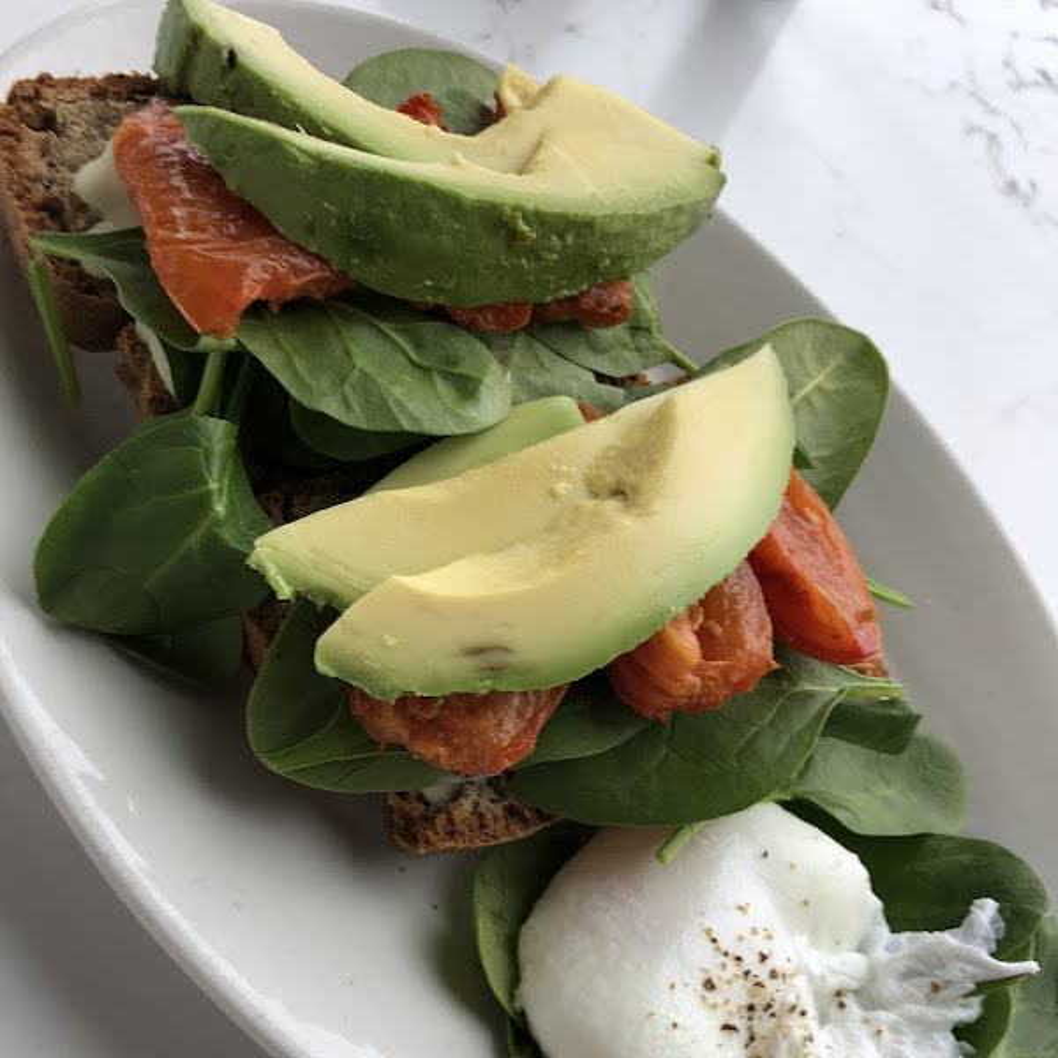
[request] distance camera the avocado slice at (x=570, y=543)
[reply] about 29.4 cm
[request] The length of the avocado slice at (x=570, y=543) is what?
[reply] about 8.7 cm
